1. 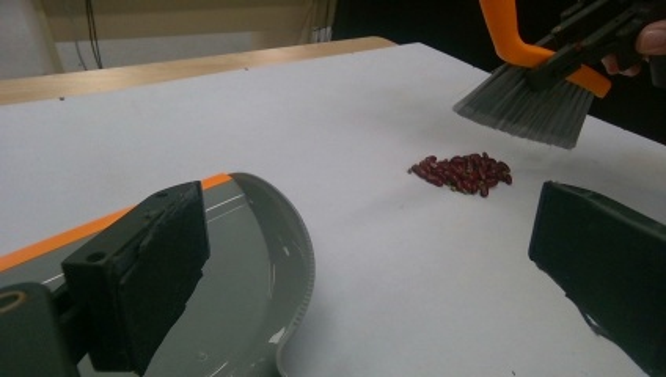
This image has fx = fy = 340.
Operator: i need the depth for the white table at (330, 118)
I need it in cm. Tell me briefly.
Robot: It's 37.7 cm away.
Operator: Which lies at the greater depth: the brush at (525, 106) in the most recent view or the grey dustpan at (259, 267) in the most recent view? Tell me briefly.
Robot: It would be the brush.
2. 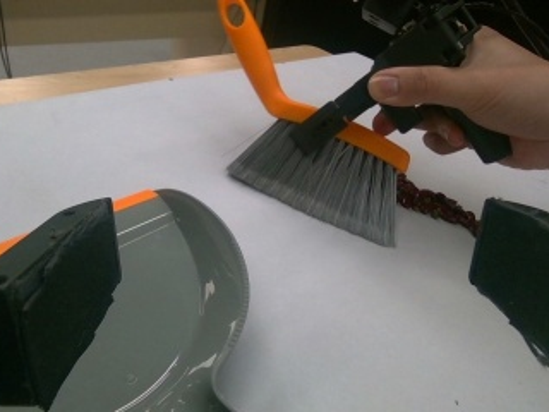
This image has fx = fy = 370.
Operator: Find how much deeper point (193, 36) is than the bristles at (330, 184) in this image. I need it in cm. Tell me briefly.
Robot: Close to 138.8 cm.
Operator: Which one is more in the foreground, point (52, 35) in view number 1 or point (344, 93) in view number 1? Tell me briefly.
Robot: Point (344, 93) in view number 1 is nearer.
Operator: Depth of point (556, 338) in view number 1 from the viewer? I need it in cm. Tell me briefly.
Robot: 20.7 cm.
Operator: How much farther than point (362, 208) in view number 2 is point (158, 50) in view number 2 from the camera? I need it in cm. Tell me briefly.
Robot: 132.2 cm more distance.
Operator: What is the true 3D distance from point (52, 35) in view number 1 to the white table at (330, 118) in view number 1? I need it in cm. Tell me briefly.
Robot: Estimated: 136.8 cm.
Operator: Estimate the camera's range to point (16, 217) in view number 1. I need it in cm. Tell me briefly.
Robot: 21.0 cm from the camera.
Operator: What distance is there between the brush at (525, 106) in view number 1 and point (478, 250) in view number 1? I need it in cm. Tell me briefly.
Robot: The distance is about 15.0 cm.
